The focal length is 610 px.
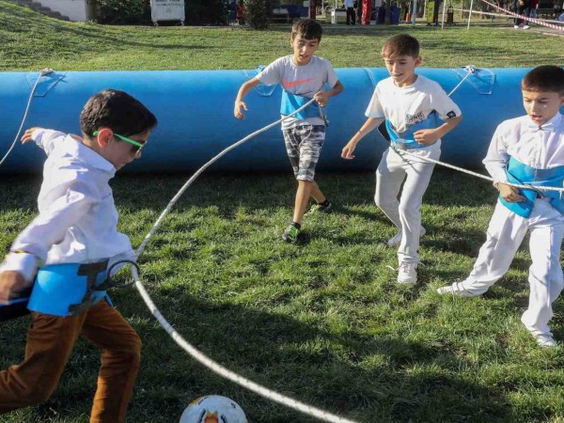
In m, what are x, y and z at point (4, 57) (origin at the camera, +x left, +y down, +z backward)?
(6.43, -3.56, -14.14)

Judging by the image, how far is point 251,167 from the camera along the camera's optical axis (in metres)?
6.69

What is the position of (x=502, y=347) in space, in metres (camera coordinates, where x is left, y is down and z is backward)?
(-1.34, 0.83, -3.67)

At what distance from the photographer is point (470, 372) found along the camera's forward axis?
3.43m

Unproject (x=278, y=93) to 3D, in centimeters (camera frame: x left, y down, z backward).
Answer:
(4, -129, -662)

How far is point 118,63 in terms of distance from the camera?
46.4ft

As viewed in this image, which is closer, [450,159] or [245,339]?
[245,339]

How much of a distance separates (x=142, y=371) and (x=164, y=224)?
2219 mm

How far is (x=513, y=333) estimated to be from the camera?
378cm

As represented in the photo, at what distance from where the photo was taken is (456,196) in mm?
6224

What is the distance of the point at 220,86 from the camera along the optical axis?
6.59 metres

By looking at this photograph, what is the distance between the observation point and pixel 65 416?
3.05 metres

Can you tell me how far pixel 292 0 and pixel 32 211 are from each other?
37378 mm

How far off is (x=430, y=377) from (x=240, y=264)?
72.3 inches

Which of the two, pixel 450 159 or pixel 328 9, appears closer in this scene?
pixel 450 159

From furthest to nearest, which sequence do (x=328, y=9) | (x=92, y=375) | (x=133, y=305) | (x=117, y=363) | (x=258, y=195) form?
(x=328, y=9)
(x=258, y=195)
(x=133, y=305)
(x=92, y=375)
(x=117, y=363)

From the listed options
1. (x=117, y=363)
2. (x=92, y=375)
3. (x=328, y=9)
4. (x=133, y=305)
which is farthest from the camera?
(x=328, y=9)

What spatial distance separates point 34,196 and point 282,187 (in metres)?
2.50

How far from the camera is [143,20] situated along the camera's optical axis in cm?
2367

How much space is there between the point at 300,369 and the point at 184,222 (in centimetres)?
239

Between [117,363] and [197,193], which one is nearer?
[117,363]

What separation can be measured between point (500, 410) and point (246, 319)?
1630 millimetres

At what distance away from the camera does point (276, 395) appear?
89.5 inches
